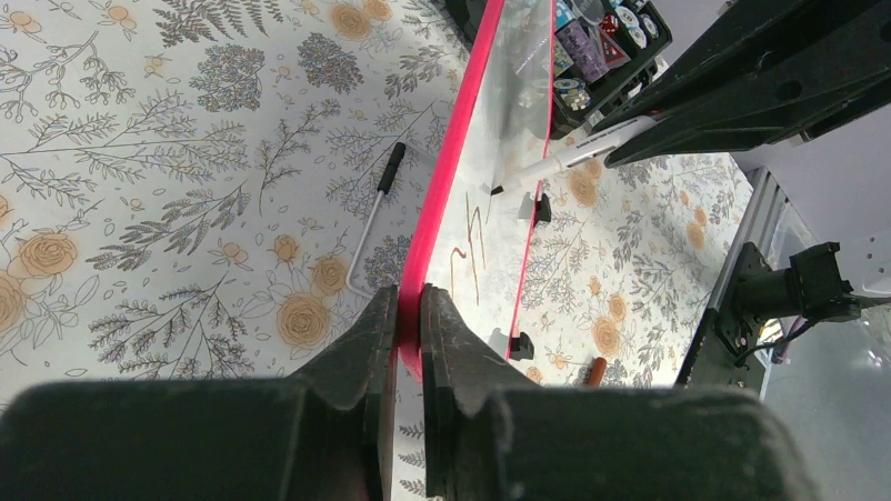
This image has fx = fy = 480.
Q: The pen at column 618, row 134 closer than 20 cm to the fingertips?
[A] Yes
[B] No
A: A
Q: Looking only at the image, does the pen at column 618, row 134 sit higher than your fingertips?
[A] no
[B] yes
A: B
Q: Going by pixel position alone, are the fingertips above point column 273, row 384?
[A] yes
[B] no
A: A
